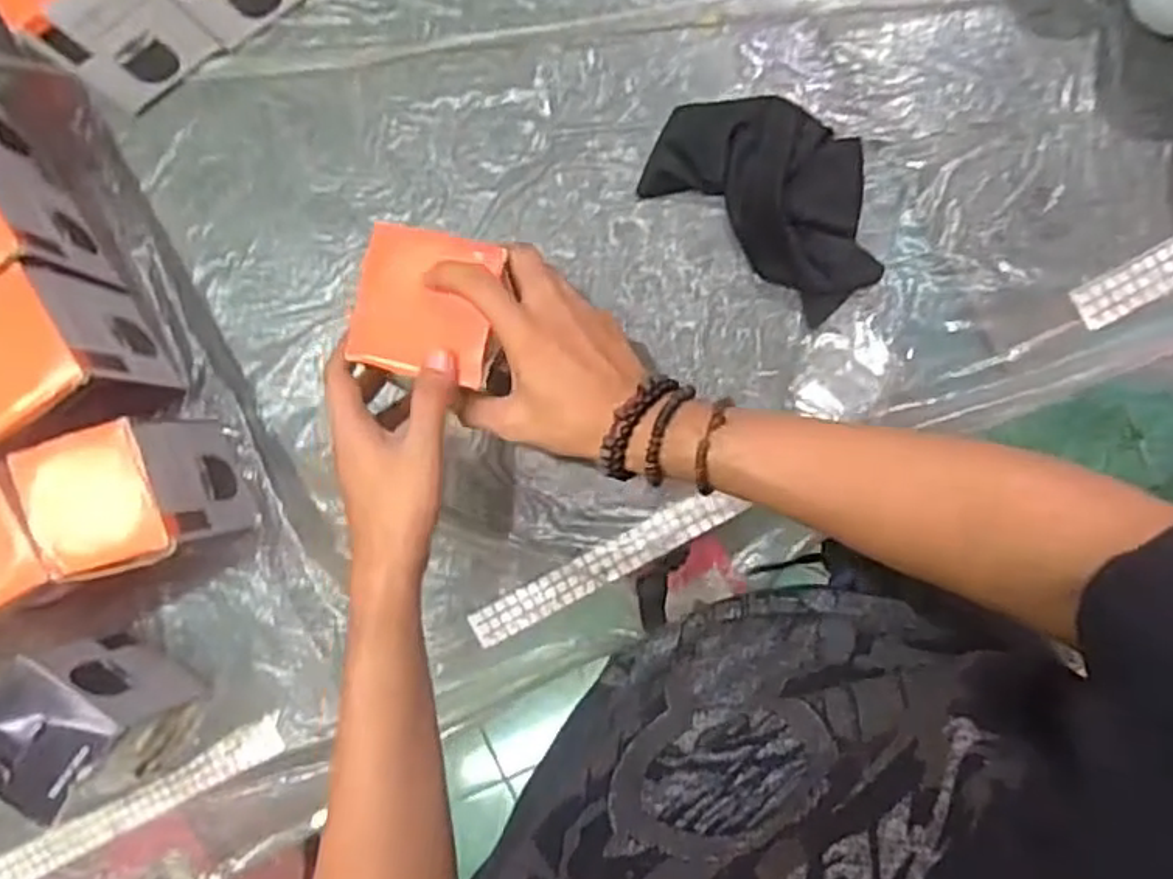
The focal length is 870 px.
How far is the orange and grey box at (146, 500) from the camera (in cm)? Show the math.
Edge pixels: (24, 529), (238, 458)
True span: about 16.3 cm
Span in the image = sqrt((238 - 24)^2 + (529 - 458)^2) = 225 px
Distance from the camera = focal length * true span / span in the image = 870 * 16.3 / 225 = 63.0 cm
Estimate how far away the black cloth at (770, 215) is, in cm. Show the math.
Edge pixels: (669, 114), (882, 275)
True span: about 18.8 cm
Span in the image = sqrt((882 - 669)^2 + (275 - 114)^2) = 267 px
Distance from the camera = focal length * true span / span in the image = 870 * 18.8 / 267 = 61.3 cm
